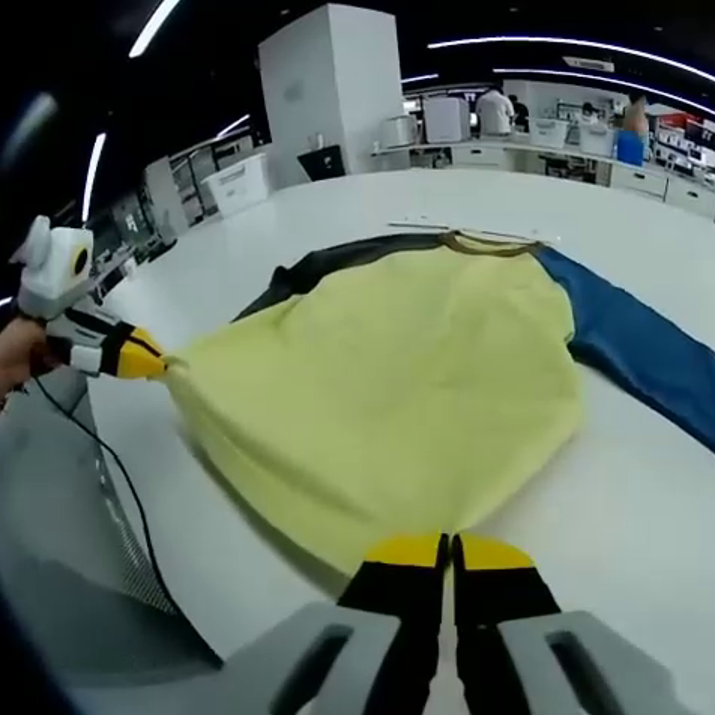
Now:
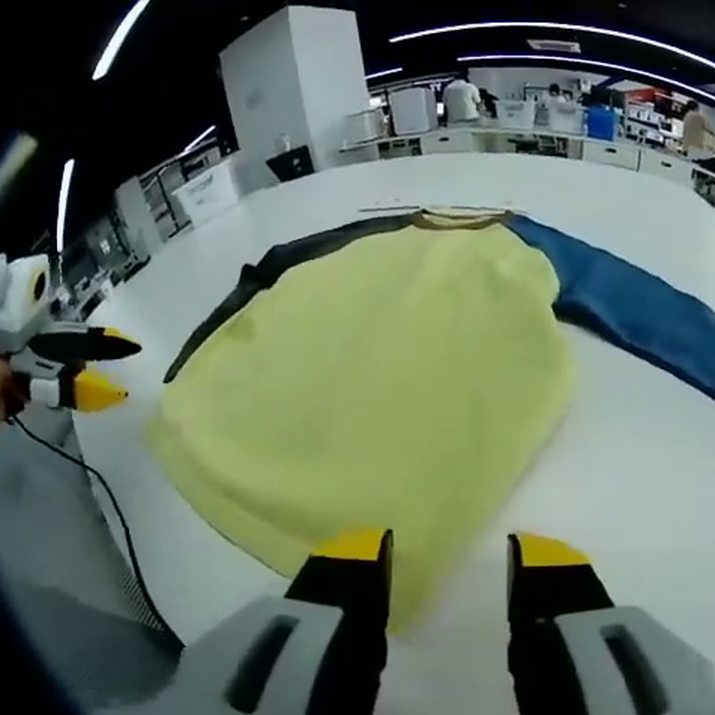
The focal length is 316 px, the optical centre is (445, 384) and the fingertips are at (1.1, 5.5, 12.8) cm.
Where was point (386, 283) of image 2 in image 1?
[417, 305]
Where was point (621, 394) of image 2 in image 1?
[622, 438]
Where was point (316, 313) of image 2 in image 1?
[349, 327]
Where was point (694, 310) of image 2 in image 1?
[703, 358]
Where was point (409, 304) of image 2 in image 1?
[437, 330]
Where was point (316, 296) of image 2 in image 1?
[348, 310]
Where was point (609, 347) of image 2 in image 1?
[616, 390]
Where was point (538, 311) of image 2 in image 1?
[555, 346]
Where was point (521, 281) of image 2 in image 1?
[542, 315]
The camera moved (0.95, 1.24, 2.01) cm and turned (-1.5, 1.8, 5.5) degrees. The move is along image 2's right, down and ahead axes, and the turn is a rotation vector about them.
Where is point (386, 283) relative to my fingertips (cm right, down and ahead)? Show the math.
Match in image 1: (417, 305)
Lens distortion: too large to triangulate
Depth by eye ≈ 28.3 cm
Right of the camera ≈ -5.5 cm
Down from the camera ≈ -9.5 cm
Offset = (right, down, depth) − fingertips = (-5.5, -9.5, 28.3) − (1.1, 5.5, 12.8) = (-6.6, -15.0, 15.5) cm
If I closed now, would that point be between the fingertips? no
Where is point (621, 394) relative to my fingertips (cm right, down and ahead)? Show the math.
Match in image 1: (622, 438)
Lens distortion: too large to triangulate
Depth by eye ≈ 17.7 cm
Right of the camera ≈ 11.1 cm
Down from the camera ≈ 0.6 cm
Offset = (right, down, depth) − fingertips = (11.1, 0.6, 17.7) − (1.1, 5.5, 12.8) = (10.0, -4.9, 4.9) cm
If I closed now, would that point be between the fingertips? no
